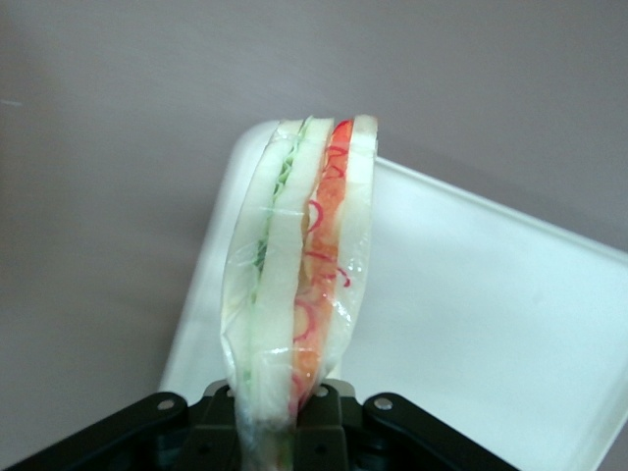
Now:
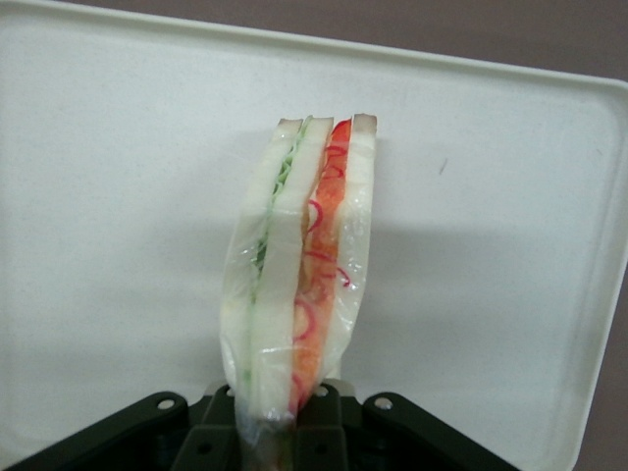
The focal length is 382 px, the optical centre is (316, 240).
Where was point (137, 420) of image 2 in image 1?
on the gripper
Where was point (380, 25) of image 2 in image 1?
[531, 197]
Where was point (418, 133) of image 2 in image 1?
[532, 274]
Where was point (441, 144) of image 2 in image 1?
[544, 285]
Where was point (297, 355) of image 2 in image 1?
moved
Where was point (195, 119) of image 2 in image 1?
[389, 228]
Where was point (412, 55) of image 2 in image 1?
[546, 223]
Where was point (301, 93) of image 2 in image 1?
[464, 229]
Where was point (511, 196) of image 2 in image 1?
[580, 330]
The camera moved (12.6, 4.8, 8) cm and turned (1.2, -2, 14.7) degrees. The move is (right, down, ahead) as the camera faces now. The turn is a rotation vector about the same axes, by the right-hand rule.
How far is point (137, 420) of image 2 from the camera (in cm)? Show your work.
Match in image 1: it moves with the camera, so can't triangulate
Depth by eye: about 10.2 cm
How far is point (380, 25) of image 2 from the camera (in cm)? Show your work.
Match in image 1: (531, 197)
Lens distortion: small
Corrected for the turn = (531, 197) rotated by (-1.2, 2, -14.7) degrees = (531, 149)
Shift in x = 531 - 380 = 151 px
Pixels from centre = 531 - 316 = 215 px
Depth = (focal length * move right - pixels from centre * move ahead) / shift = (382 * 12.6 - 215 * 8) / 151 = (4813.2 - 1720) / 151 = 3093.2 / 151 = 20.5 cm
